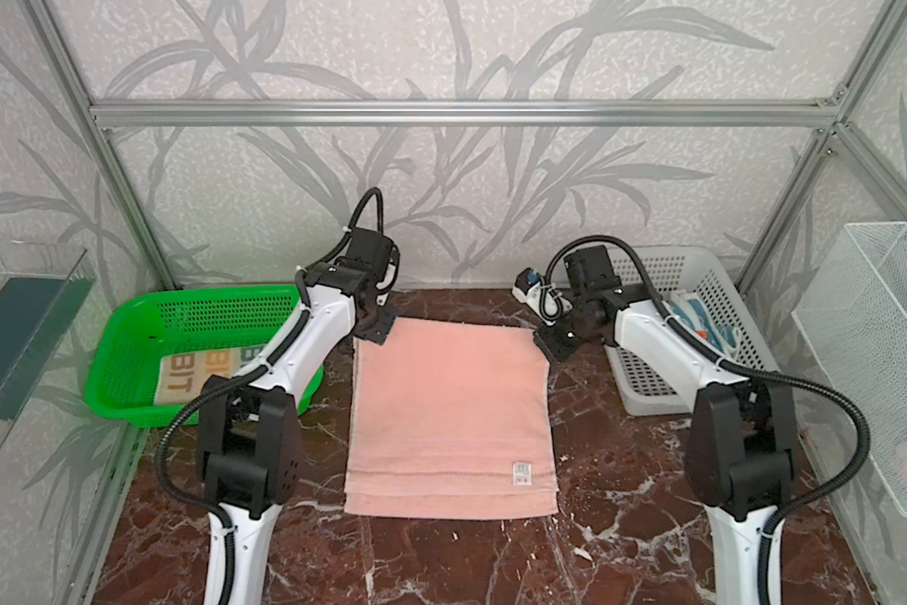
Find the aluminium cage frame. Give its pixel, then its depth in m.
(109, 117), 0.955 m
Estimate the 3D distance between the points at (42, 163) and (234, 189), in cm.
30.2
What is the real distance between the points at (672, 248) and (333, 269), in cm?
76.3
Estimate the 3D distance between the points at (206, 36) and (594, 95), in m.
0.60
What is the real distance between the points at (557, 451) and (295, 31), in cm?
76.9
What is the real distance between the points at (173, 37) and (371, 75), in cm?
29.5
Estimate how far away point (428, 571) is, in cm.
87.6
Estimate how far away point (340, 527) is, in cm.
91.7
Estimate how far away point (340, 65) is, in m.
0.93
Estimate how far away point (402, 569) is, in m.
0.88
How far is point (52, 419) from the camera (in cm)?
90.7
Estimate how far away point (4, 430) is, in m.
0.64
